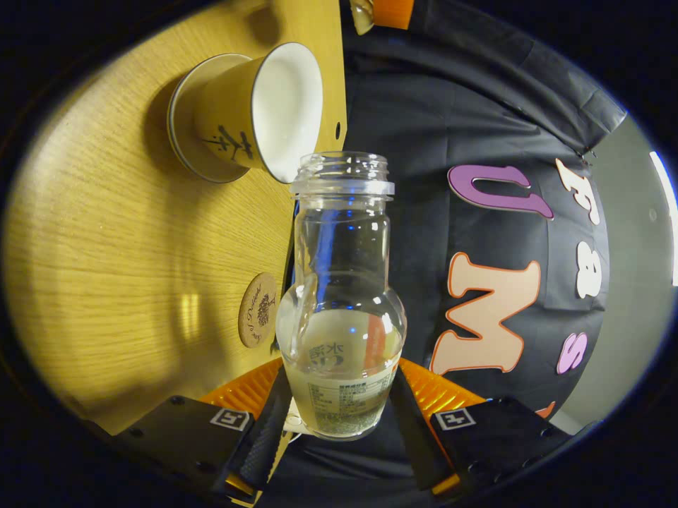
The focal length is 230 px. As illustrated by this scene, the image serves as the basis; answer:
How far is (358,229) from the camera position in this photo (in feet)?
0.271

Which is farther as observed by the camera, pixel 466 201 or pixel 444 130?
pixel 444 130

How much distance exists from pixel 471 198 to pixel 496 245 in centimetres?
16.3

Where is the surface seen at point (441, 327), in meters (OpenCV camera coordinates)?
(0.260, 0.210, 0.502)

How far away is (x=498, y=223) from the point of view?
0.514m

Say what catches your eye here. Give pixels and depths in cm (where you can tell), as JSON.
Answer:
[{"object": "teacup", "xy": [251, 113]}, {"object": "bottle", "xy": [343, 296], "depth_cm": 8.6}, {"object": "coaster", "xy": [256, 310], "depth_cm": 25.4}]

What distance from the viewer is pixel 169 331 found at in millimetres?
119

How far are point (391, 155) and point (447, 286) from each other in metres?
0.450

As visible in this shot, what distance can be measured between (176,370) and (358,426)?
0.460ft

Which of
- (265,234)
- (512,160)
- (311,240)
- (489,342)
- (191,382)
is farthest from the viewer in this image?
(512,160)

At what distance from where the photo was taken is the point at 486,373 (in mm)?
452

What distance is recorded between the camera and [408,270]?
1.778 feet

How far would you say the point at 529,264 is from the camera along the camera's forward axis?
0.477 meters

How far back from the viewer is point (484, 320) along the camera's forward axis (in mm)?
481

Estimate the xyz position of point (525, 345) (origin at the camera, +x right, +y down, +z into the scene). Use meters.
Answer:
(0.552, 0.305, 0.440)

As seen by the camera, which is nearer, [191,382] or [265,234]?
[191,382]

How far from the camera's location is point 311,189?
8.0 centimetres

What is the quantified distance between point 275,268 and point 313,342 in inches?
9.57
